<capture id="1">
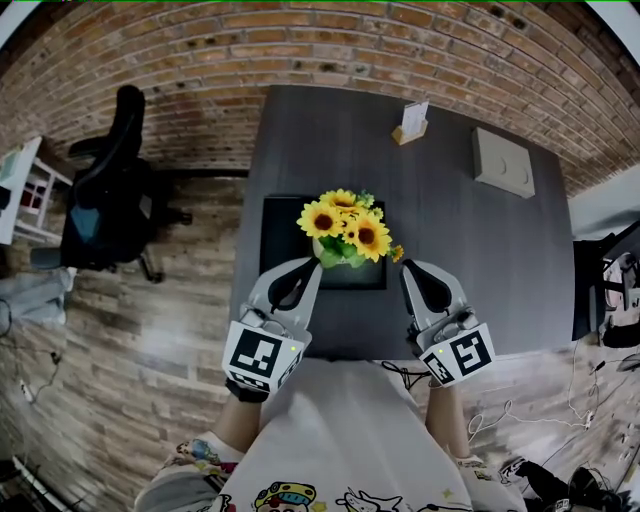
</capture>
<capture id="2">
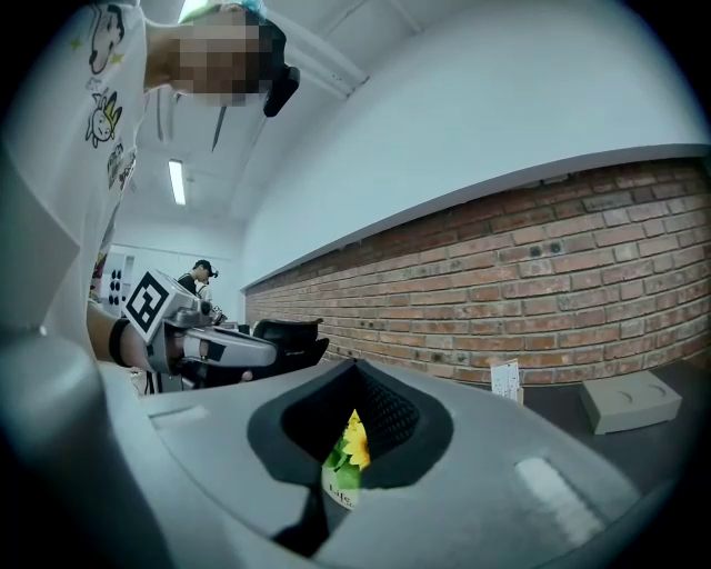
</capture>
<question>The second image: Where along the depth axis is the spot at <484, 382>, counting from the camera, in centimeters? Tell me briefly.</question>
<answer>Around 44.9 centimetres.</answer>
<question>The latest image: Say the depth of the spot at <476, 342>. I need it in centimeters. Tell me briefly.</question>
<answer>I'd say 49.7 centimetres.</answer>
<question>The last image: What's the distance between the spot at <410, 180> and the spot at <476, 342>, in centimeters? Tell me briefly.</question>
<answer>About 65.1 centimetres.</answer>
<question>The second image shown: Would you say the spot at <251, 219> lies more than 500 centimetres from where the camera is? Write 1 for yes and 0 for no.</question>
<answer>0</answer>
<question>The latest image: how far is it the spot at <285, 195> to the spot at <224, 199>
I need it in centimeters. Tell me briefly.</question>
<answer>Approximately 214.8 centimetres.</answer>
